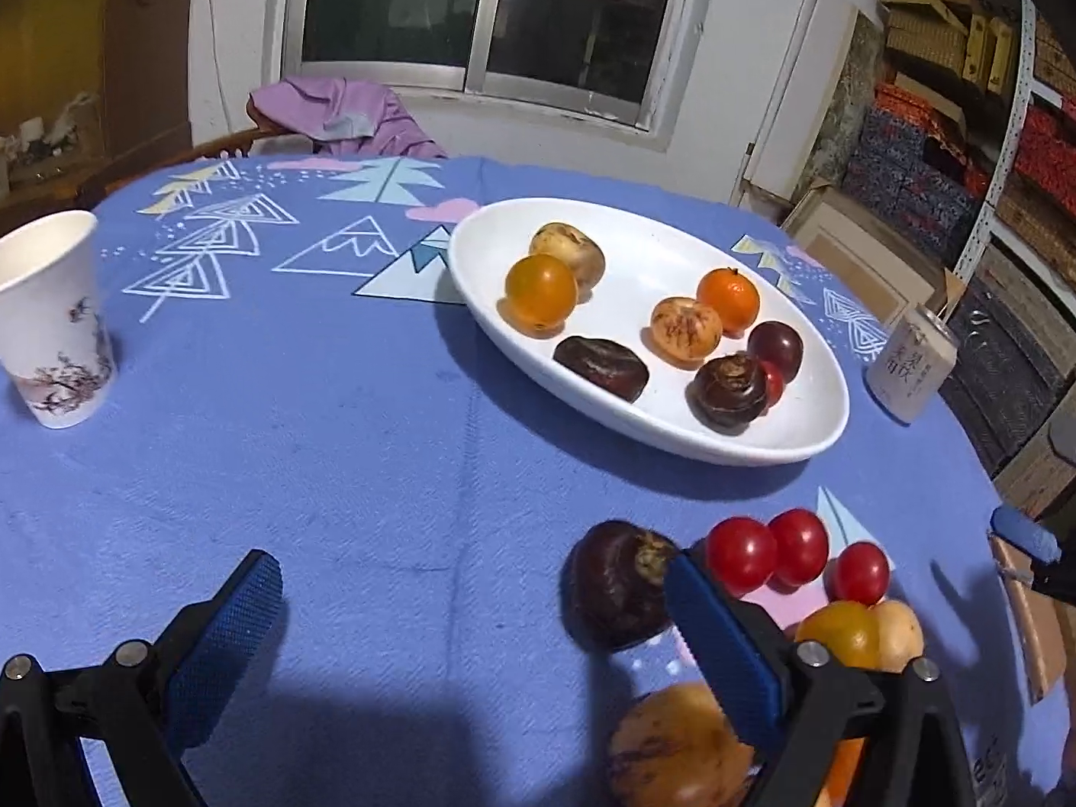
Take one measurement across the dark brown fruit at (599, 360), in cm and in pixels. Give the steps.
True span: about 4.0 cm
Endpoints: (562, 341), (645, 384)
Span in the image = sqrt((645 - 562)^2 + (384 - 341)^2) = 93 px
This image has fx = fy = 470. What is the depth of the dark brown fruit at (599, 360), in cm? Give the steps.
Depth = focal length * true span / span in the image = 470 * 4.0 / 93 = 20.2 cm
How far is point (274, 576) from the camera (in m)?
0.107
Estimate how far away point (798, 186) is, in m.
1.151
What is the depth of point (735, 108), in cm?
102.4
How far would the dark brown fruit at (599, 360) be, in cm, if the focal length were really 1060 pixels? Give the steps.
Depth = focal length * true span / span in the image = 1060 * 4.0 / 93 = 45.6 cm
